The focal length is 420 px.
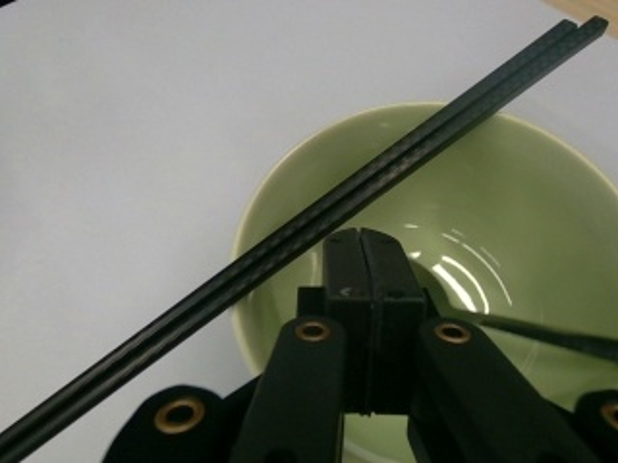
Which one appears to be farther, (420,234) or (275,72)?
(275,72)

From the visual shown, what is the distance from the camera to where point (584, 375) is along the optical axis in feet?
0.40

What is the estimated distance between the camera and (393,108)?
15.2 centimetres

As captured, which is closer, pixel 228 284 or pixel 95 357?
pixel 228 284

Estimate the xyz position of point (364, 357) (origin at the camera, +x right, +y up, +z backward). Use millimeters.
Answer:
(10, -23, -76)

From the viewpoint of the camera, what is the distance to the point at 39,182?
24.3 cm

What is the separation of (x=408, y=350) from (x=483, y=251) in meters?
0.11

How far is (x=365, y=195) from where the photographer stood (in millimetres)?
137

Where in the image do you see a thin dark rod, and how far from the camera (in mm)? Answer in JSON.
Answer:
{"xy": [603, 348], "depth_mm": 110}

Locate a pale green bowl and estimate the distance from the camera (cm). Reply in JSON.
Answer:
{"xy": [533, 193], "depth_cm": 14.9}

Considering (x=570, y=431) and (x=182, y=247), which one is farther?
(x=182, y=247)

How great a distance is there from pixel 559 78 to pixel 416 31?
92 mm

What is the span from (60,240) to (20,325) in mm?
46

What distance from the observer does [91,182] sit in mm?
239

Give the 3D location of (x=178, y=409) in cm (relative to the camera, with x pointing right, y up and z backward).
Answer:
(-1.8, -2.4, -5.7)

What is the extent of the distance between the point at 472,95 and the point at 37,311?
215mm

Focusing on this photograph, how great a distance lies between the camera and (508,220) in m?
0.16

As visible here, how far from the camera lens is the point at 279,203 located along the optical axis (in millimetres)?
148

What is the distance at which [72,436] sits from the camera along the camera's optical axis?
17.6 cm
